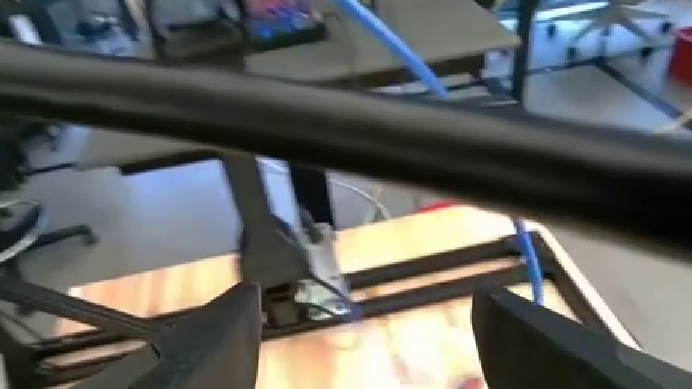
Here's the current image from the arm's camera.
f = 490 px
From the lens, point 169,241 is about 2011 millimetres away.
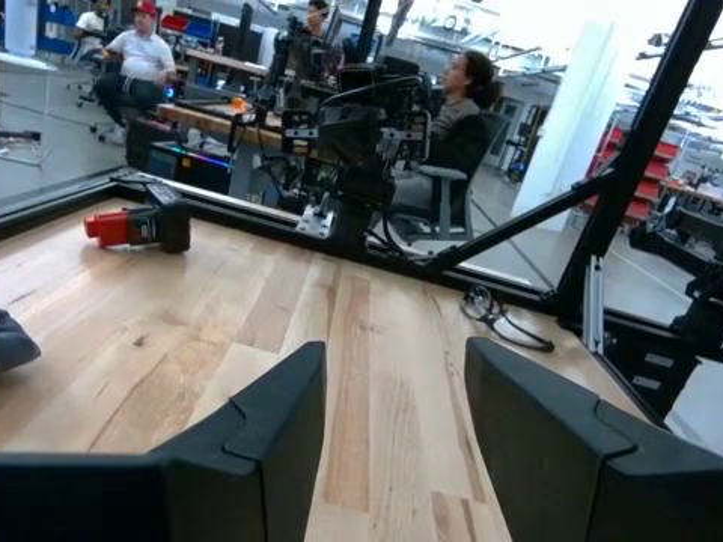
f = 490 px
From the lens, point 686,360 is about 784 millimetres away.
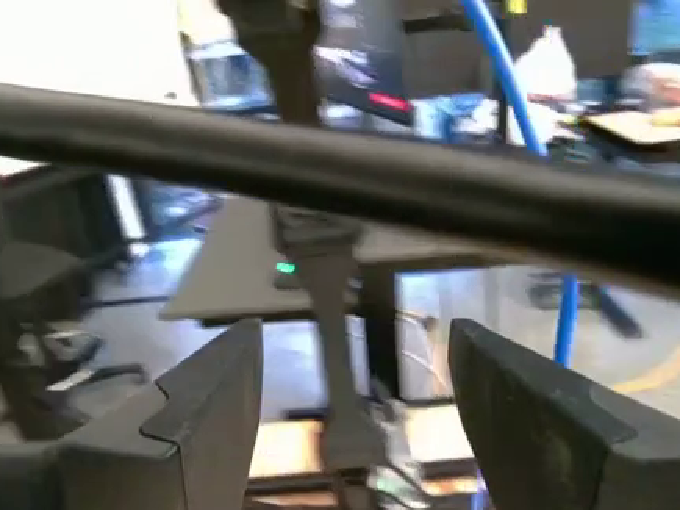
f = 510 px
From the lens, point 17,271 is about 1855 millimetres away.
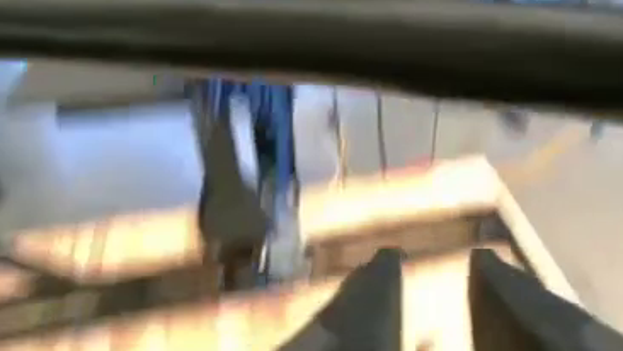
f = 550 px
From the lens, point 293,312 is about 714 millimetres away.
